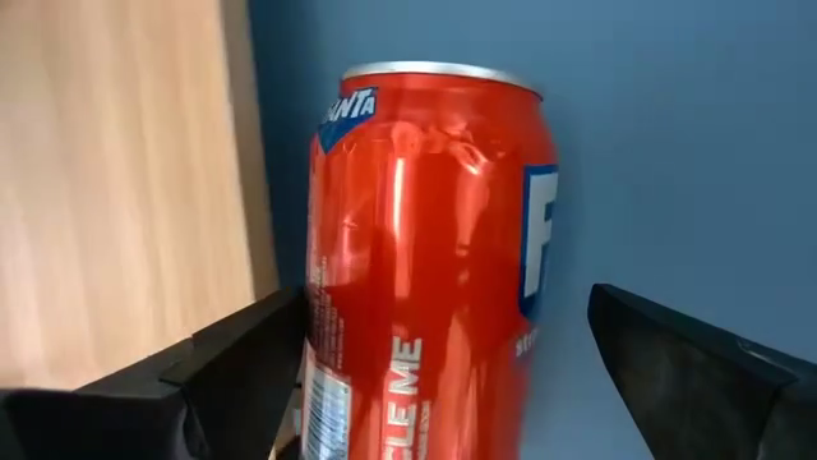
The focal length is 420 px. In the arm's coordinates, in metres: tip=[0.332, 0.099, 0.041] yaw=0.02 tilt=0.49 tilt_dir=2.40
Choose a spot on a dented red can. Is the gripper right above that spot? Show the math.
Dented red can: at (428, 243)
Going straight down, the gripper lands at: (450, 306)
Gap right in the picture ≈ 0.005 m (measured in the arm's xy plane; from this camera angle, the point appears left of the landing spot)
Gap up in the picture ≈ 0.018 m
Picture right, in the arm's axes = (cos(yaw), sin(yaw)) = (cos(0.02), sin(0.02)) = (1.000, 0.020)
Picture up, in the arm's axes = (-sin(yaw), cos(yaw)) = (-0.020, 1.000)
Move = gap right * picture right + gap up * picture up = 0.005 * (1.000, 0.020) + 0.018 * (-0.020, 1.000) = (0.005, 0.018) m
New position = tip + move = (0.332, 0.099) + (0.005, 0.018) = (0.337, 0.117) m
Distance to move = sqrt(0.005^2 + 0.018^2) = 0.019 m
Lined up (within 0.02 m)? 0.019 < 0.02, so yes
